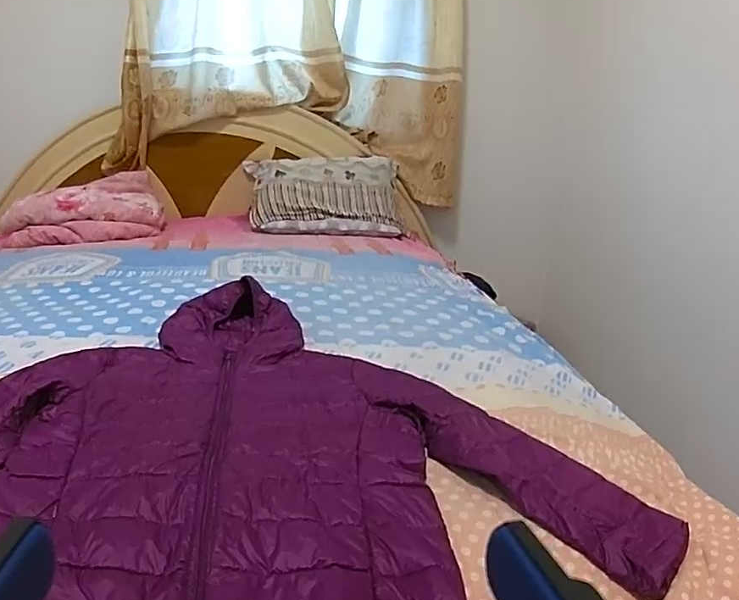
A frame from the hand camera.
Operator: By what amount is point x=465, y=269 deeper than point x=202, y=171?
Robot: ~0.32m.
Operator: I want to know how far point x=46, y=295 is from the camera.
Robot: ~1.01m.
Operator: Do you think point x=213, y=213 or point x=147, y=359 is closer to the camera?
Robot: Point x=147, y=359.
Operator: Of point x=77, y=259 and point x=200, y=23, which sits deeper in the scene?
Robot: Point x=200, y=23.
